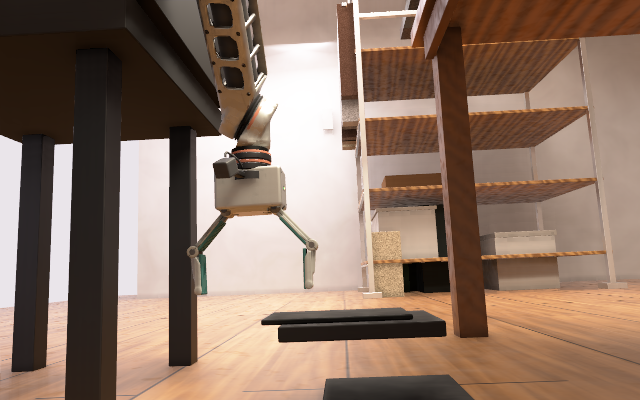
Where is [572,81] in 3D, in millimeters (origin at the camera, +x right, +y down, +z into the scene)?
(1977, -928, 3806)

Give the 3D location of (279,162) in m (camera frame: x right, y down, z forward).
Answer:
(-0.318, -0.295, 3.820)

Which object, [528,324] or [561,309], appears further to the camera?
[561,309]

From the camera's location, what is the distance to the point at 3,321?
6.713 feet

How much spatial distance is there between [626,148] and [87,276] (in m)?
4.126

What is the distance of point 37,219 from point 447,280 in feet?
7.790

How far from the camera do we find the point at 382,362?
797mm

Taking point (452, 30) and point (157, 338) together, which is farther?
point (157, 338)

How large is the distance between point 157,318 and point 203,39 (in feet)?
4.451

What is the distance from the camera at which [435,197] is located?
297.9cm

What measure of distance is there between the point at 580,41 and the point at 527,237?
1.135 m

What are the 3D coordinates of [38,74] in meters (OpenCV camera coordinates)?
(-0.379, -0.169, 0.654)

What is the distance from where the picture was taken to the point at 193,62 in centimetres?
75.2

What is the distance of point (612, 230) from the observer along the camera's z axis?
3629mm

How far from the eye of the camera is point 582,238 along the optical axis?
142.94 inches

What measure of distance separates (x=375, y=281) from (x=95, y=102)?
85.28 inches

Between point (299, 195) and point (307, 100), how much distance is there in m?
0.770

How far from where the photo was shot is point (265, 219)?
12.338 ft

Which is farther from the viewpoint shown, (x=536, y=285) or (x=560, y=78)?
(x=560, y=78)

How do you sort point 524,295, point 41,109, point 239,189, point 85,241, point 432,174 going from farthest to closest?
1. point 432,174
2. point 524,295
3. point 41,109
4. point 239,189
5. point 85,241

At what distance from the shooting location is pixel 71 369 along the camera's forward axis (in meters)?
0.532

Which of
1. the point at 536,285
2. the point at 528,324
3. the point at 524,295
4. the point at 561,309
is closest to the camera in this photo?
the point at 528,324

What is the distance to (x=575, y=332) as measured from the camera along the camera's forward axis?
1.038m
